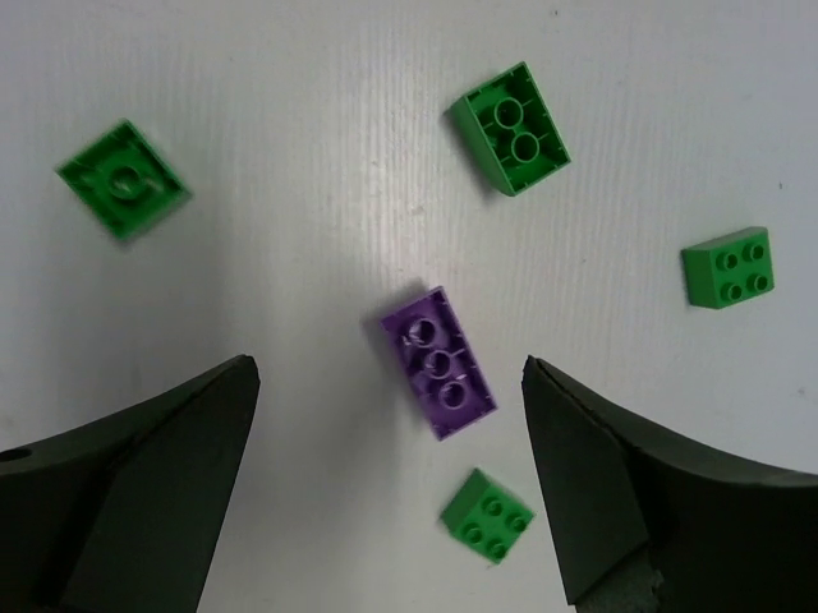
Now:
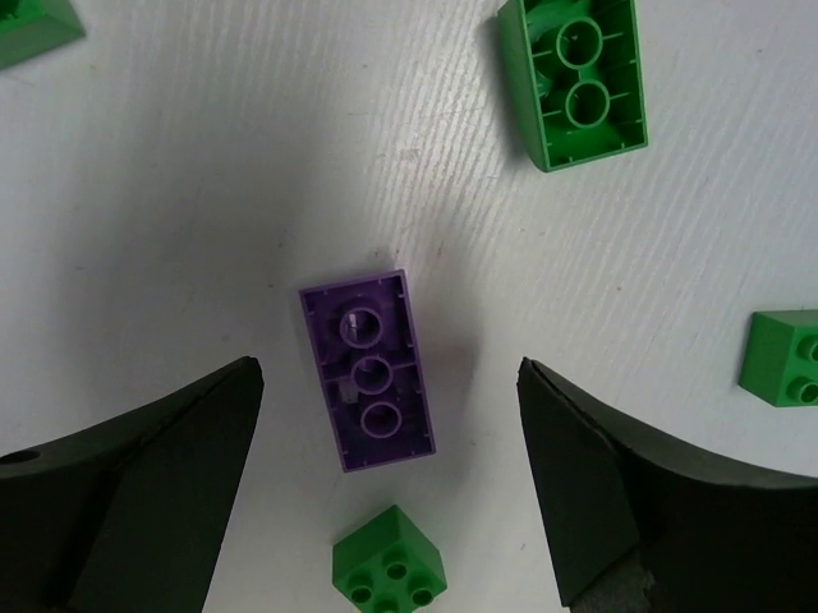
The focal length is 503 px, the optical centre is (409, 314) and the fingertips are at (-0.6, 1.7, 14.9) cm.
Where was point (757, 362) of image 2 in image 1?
[695, 283]
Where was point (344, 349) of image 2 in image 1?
[414, 351]
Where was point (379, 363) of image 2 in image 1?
[441, 355]
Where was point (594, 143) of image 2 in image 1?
[537, 169]
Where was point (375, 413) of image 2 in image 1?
[447, 391]
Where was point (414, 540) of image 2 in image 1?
[499, 487]
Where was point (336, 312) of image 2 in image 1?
[403, 327]
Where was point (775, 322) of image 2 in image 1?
[696, 251]
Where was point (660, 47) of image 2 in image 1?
[558, 96]
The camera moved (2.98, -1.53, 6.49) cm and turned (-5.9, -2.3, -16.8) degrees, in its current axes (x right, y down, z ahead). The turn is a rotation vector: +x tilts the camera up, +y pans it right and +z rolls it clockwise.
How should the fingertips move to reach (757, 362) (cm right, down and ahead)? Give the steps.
In image 1: (695, 283)
Lens distortion: small
Without the rotation = (695, 283) rotated by (5.9, 2.3, 16.8) degrees = (727, 320)
Disparity in y = 320 - 362 = -42 px
Pixels from centre = 320 - 314 = 6 px
Depth = (focal length × move down - pixels from centre × move ahead) / disparity = (503 × (-1.53) - 6 × 6.49) / (-42) = (-769.59 - 38.94) / (-42) = -808.53 / (-42) = 19.3 cm
Right of the camera ≈ 13.6 cm
Down from the camera ≈ 1.9 cm
From the fingertips = (right, down, depth) - fingertips = (13.6, 1.9, 19.3) - (-0.6, 1.7, 14.9) = (14.2, 0.2, 4.4) cm
Would closing now pinch that exact spot? no
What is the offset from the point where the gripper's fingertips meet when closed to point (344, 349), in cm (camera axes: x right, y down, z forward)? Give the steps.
In image 1: (414, 351)
Lens distortion: small
Without the rotation = (414, 351) rotated by (5.9, 2.3, 16.8) degrees = (431, 303)
Disparity in x = 431 - 344 = 87 px
Pixels from centre = 431 - 409 = 22 px
Depth = (focal length × move right - pixels from centre × move ahead) / disparity = (503 × 2.98 - 22 × 6.49) / 87 = (1498.94 - 142.78) / 87 = 1356.16 / 87 = 15.6 cm
Right of the camera = (x - centre x) × depth / focal length = (344 - 409) × 15.6 / 503 = -2.0 cm
Down from the camera = (y - centre y) × depth / focal length = (349 - 314) × 15.6 / 503 = 1.1 cm
From the fingertips = (right, down, depth) - fingertips = (-2.0, 1.1, 15.6) - (-0.6, 1.7, 14.9) = (-1.4, -0.6, 0.7) cm
Would closing now pinch that exact spot? maybe
